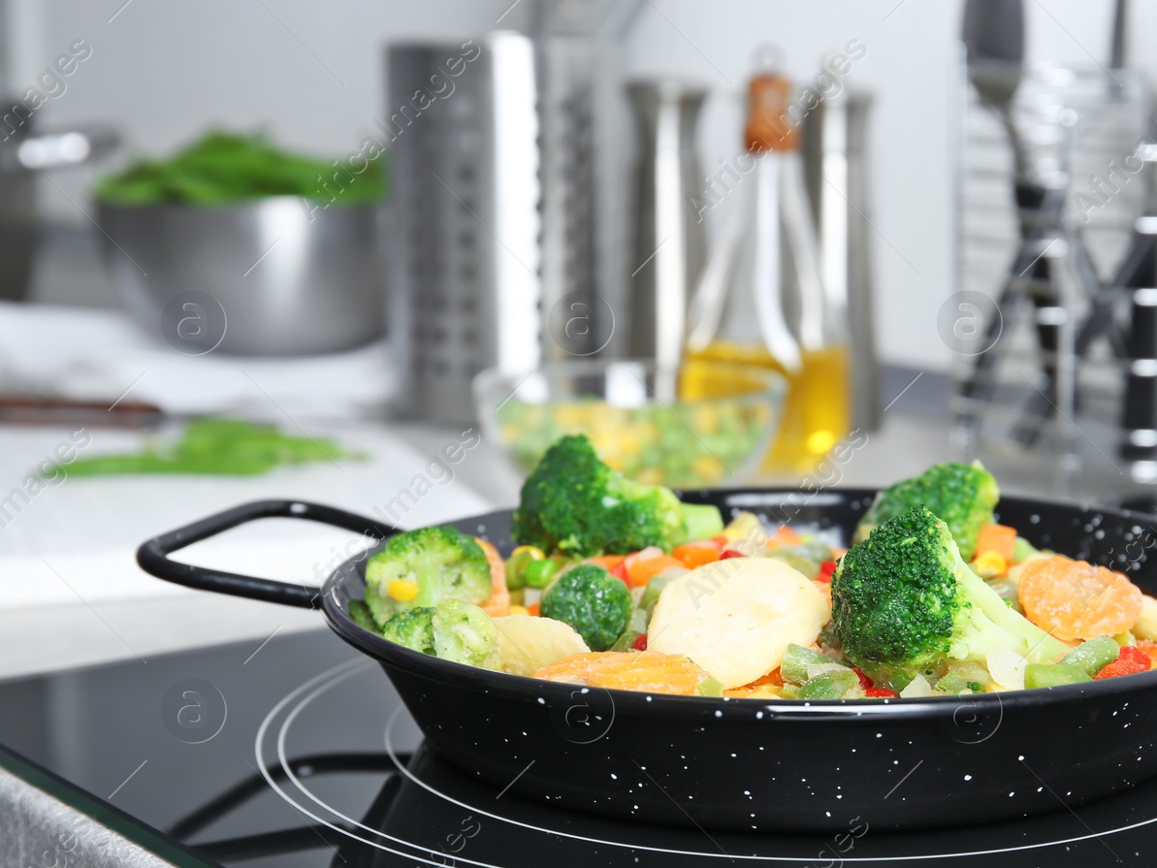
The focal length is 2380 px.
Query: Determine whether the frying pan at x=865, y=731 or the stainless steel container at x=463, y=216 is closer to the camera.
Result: I'd say the frying pan.
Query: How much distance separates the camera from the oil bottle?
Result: It's 46.3 in away.
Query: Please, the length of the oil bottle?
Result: About 8.1 in, I think.
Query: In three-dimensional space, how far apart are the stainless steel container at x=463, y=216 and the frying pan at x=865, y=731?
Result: They're about 23.3 in apart.
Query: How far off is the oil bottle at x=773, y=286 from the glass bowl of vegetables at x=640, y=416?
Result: About 5.5 in.
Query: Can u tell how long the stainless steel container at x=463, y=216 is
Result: That's around 7.5 in.
